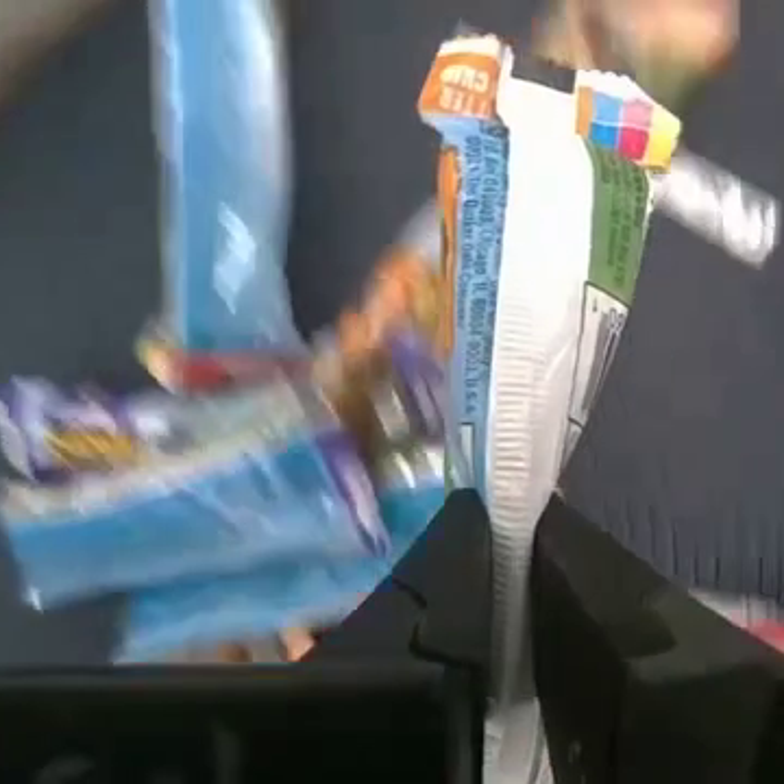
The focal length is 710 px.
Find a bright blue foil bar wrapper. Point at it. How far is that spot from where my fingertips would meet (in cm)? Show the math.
Where the fingertips would meet: at (497, 518), depth ~ 10.9 cm
Bright blue foil bar wrapper: at (255, 501), depth ~ 16.3 cm
Ahead = object depth - fingertip depth = 16.3 - 10.9 = 5.4 cm
Right of the fingertips ~ -5.0 cm
Down from the fingertips ~ 0.5 cm
Straight-line distance = sqrt(ahead**2 + right**2 + down**2) = sqrt(5.4**2 + (-5.0)**2 + 0.5**2) = 7.4 cm
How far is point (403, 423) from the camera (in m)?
0.177
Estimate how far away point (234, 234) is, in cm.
19.0
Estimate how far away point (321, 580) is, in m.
0.169
